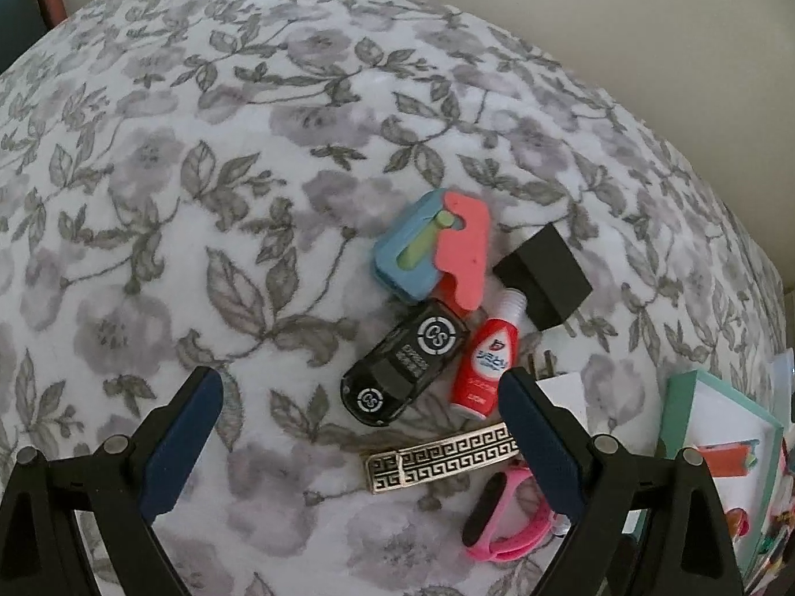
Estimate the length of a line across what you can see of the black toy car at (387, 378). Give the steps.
True size ≈ 6.8 cm
Endpoints: (352, 415), (454, 312)
Size in pixels = √((454 - 352)² + (415 - 312)²) = 145 px
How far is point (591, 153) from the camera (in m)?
0.251
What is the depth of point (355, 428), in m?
0.162
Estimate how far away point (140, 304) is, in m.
0.173
